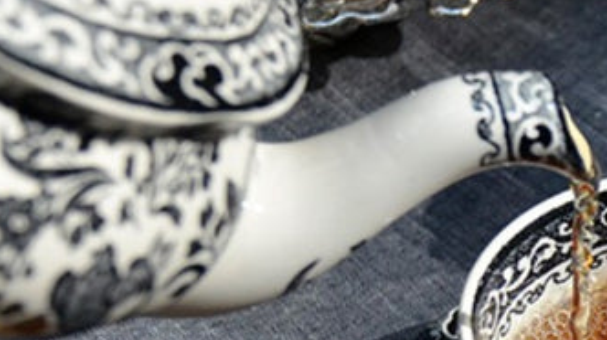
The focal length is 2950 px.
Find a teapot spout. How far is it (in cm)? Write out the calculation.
Position in the image: (383, 178)
Opposite edges: (178, 302), (554, 94)
Span in pixels = sqrt((554 - 178)^2 + (302 - 94)^2) = 430 px
Real span ≈ 8.1 cm
Distance from the camera = focal length * real span / span in pixels = 2950 * 8.1 / 430 = 55.6 cm
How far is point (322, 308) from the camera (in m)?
0.703
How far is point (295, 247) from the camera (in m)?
0.550
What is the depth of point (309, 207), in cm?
55.1
